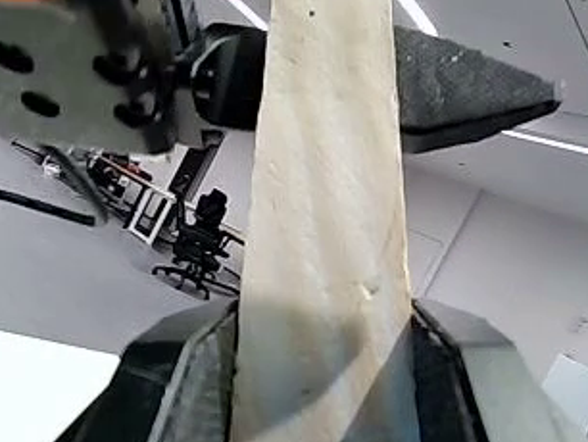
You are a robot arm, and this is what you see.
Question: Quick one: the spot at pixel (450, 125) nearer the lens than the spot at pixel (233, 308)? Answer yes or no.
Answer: no

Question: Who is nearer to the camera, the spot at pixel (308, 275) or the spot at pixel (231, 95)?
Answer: the spot at pixel (308, 275)

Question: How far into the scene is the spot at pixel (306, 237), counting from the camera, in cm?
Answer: approx. 9.9 centimeters

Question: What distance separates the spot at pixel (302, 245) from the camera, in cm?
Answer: approx. 9.9 centimeters

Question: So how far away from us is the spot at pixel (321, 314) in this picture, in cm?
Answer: approx. 9.2 centimeters

